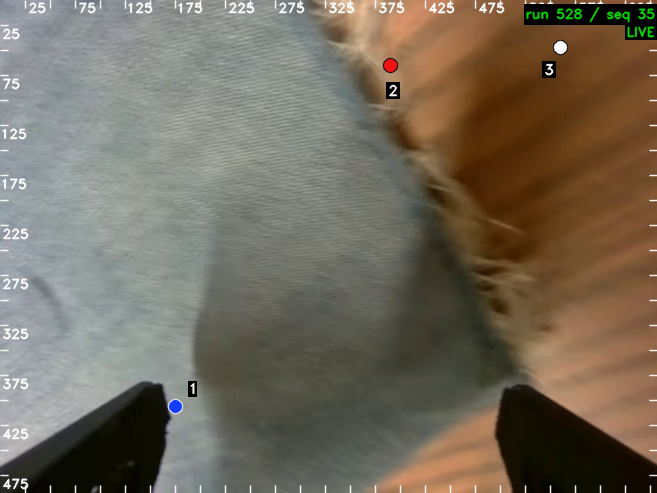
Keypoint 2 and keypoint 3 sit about 3.4 cm from each other.
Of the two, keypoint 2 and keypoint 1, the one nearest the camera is keypoint 2.
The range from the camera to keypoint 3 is 8.8 cm.
